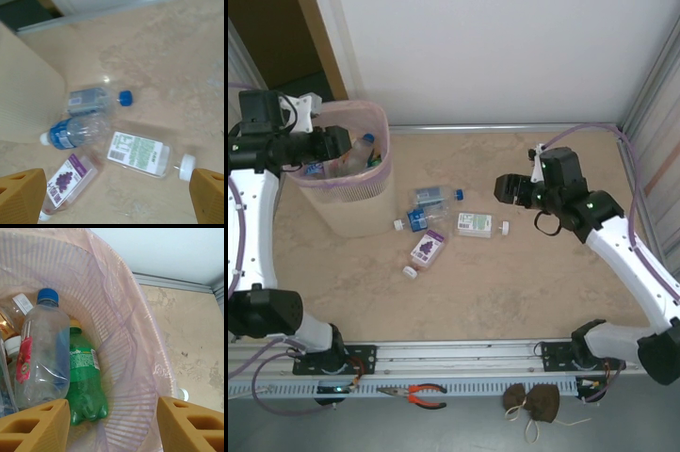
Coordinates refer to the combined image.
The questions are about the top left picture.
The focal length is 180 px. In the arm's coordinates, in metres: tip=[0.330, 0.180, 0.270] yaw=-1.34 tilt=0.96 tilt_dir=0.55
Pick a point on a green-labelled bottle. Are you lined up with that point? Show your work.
Green-labelled bottle: pixel (138, 155)
Going straight down, the gripper lands at: (181, 188)
Gap right in the picture ~ -0.058 m
Gap up in the picture ~ 0.053 m
Picture right, in the arm's axes = (cos(yaw), sin(yaw)) = (cos(-1.34), sin(-1.34)) = (0.229, -0.973)
Picture up, in the arm's axes = (-sin(yaw), cos(yaw)) = (0.973, 0.229)
Move = gap right * picture right + gap up * picture up = -0.058 * (0.229, -0.973) + 0.053 * (0.973, 0.229) = (0.038, 0.069) m
Target = tip + move = (0.330, 0.180) + (0.038, 0.069) = (0.368, 0.249) m
Distance to move = sqrt(0.038**2 + 0.069**2) = 0.079 m
Lined up (within 0.02 m)? 0.079 >= 0.02, so no
